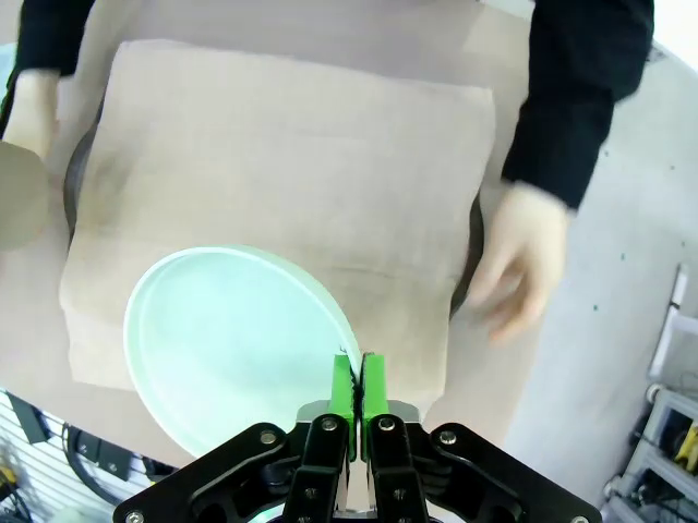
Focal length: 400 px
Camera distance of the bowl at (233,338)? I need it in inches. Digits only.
6.5
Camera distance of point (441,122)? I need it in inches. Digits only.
14.2
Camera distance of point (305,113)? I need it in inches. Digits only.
14.1
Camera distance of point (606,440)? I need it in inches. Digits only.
54.1
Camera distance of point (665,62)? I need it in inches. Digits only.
48.4
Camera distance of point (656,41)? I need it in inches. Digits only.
15.3
